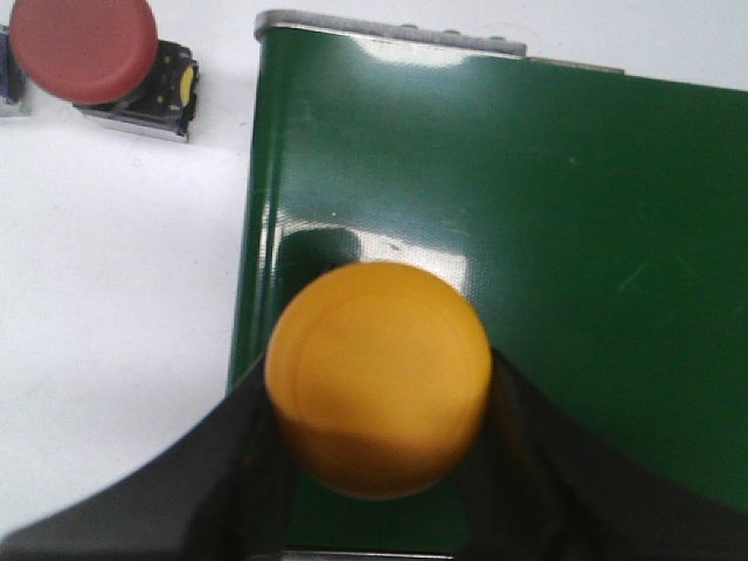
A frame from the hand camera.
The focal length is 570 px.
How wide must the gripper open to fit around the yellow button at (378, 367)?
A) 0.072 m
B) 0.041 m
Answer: B) 0.041 m
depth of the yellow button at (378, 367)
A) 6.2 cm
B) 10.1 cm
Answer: B) 10.1 cm
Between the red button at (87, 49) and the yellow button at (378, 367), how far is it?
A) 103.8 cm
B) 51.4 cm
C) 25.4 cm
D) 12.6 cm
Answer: D) 12.6 cm
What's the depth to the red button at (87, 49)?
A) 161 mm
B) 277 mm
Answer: A) 161 mm
